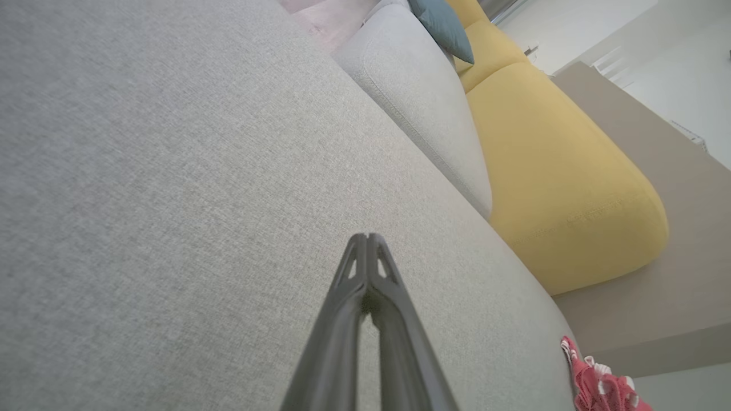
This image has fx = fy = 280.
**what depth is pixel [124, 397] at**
10.8 centimeters

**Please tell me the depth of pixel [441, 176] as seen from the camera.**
47.0 centimeters

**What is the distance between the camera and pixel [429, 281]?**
27.3 centimeters

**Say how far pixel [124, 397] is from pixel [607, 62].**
222.3 centimeters

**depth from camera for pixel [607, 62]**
149.3 centimeters

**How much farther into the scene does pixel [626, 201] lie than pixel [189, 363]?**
49.4 centimeters

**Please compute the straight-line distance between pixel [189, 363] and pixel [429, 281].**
20.6 centimeters

